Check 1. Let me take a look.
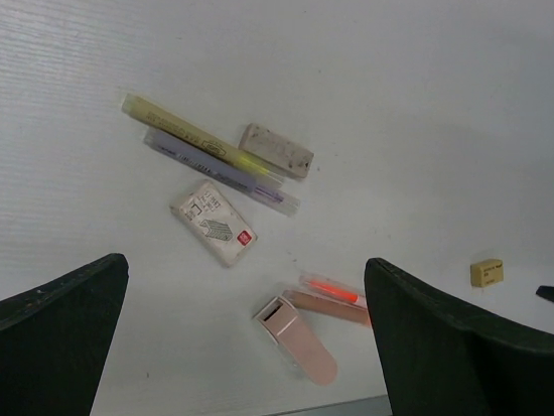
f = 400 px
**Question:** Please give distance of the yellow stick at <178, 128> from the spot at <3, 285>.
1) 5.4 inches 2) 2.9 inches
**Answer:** 1)

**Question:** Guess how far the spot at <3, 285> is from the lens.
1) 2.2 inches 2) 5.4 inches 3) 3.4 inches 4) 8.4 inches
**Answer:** 4)

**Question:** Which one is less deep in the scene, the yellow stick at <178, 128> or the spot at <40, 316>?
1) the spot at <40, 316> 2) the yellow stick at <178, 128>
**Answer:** 1)

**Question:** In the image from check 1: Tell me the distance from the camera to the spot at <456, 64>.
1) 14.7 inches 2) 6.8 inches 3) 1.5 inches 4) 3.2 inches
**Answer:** 1)

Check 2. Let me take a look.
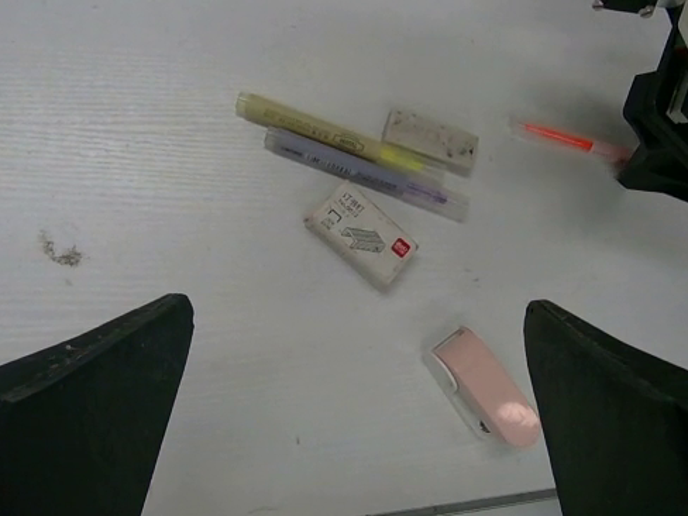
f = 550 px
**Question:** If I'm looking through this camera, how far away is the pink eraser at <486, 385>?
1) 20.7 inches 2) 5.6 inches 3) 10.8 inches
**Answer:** 3)

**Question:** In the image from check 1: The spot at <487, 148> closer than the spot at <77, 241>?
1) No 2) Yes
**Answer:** 1)

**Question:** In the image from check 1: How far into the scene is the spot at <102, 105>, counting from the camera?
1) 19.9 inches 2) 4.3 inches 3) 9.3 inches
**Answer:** 3)

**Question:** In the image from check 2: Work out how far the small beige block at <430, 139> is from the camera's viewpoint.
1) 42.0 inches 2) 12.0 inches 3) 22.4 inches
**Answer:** 2)

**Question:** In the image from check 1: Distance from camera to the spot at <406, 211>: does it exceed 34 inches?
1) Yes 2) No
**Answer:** 2)

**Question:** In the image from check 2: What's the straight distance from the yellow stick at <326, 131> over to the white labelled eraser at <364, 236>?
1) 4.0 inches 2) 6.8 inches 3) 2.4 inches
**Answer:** 3)

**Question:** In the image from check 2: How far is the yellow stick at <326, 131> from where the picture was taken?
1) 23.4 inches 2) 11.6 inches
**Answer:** 2)

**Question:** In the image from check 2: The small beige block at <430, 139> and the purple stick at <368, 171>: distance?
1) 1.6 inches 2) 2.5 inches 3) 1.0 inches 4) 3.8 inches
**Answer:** 1)

